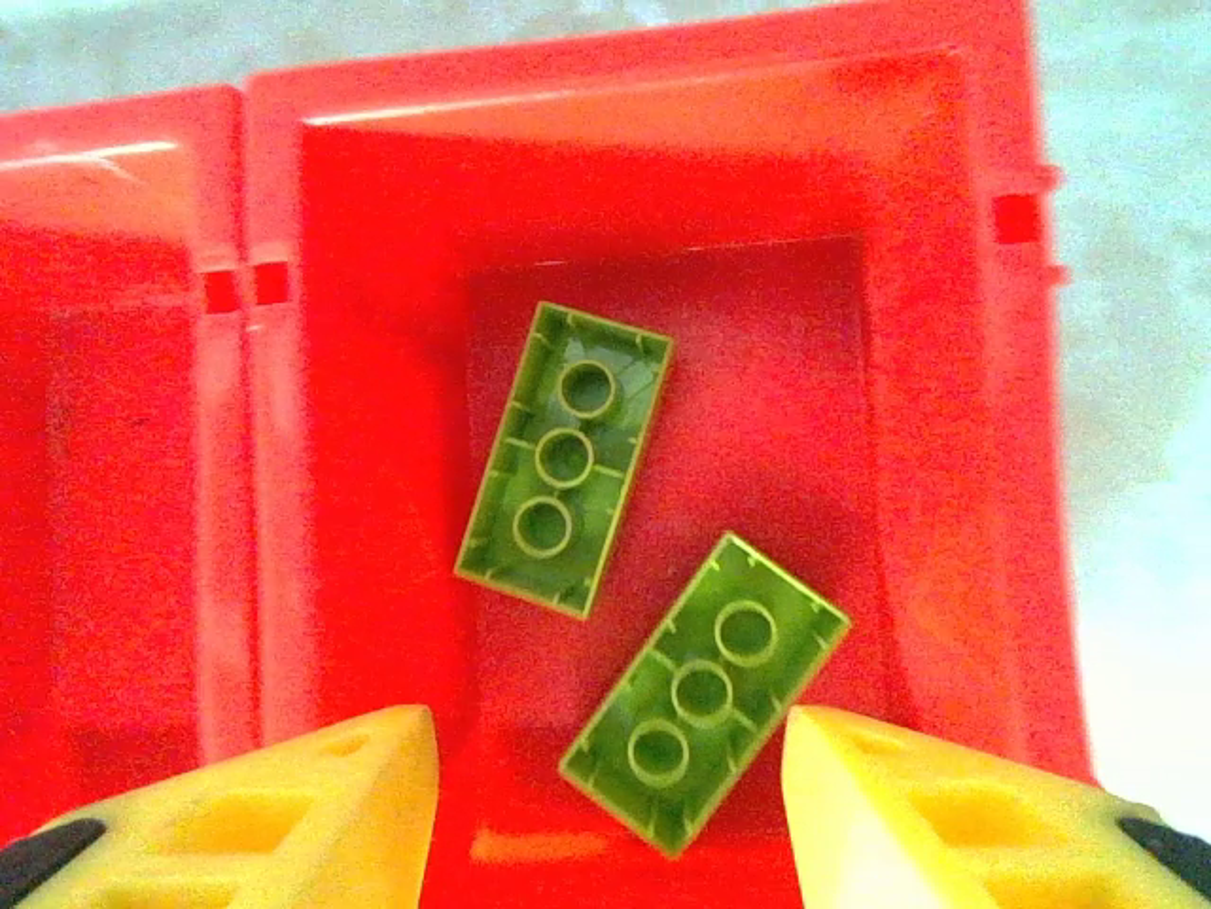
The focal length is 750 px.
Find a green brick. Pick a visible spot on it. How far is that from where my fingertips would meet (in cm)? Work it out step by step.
Where the fingertips would meet: at (610, 744), depth ≈ 9.3 cm
Green brick: at (746, 635), depth ≈ 16.1 cm
Ahead = object depth - fingertip depth = 16.1 - 9.3 = 6.8 cm
Right of the fingertips ≈ 3.0 cm
Down from the fingertips ≈ 0.2 cm
Straight-line distance = √(ahead² + right² + down²) = √(6.8² + 3.0² + 0.2²) = 7.4 cm
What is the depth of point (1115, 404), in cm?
17.3
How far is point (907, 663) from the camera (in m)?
0.15
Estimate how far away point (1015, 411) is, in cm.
10.3
